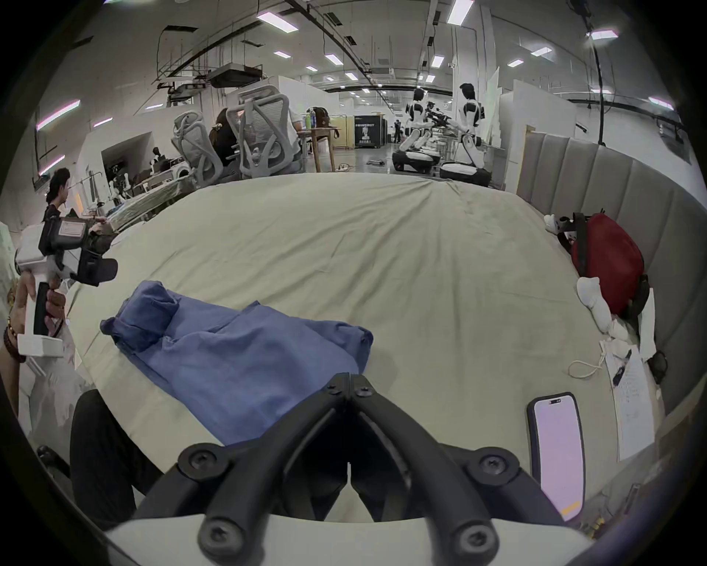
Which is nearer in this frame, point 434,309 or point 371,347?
point 371,347

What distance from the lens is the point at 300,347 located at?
154 millimetres

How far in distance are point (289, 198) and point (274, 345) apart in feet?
1.965

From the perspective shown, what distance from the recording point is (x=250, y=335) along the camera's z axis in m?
0.165

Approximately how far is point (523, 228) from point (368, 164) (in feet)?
13.200

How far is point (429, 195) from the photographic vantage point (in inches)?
25.14

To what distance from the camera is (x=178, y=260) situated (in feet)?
1.243

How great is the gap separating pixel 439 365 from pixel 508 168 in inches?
123.61

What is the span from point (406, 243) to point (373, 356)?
9.78 inches

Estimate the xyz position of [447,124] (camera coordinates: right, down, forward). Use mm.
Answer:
(1222, -2067, 2037)

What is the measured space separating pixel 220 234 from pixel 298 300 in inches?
13.92

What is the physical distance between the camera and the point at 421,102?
250.7 centimetres

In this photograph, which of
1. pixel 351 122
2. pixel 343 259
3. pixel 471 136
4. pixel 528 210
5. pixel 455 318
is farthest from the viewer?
pixel 351 122

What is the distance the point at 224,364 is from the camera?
0.499ft

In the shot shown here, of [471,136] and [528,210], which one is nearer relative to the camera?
[528,210]

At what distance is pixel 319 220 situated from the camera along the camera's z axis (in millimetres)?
483

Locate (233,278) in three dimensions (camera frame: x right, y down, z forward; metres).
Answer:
(-0.204, -0.008, 0.321)

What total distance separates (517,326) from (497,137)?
3553 millimetres

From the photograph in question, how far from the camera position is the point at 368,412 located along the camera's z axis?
0.070m

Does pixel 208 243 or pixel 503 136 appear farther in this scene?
pixel 503 136

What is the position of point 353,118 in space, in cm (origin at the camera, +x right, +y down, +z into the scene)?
(0.2, -522.8, 535.0)

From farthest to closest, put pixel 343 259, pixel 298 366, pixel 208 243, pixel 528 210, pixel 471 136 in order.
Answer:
pixel 471 136 → pixel 528 210 → pixel 208 243 → pixel 343 259 → pixel 298 366

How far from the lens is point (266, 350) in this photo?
0.156 metres
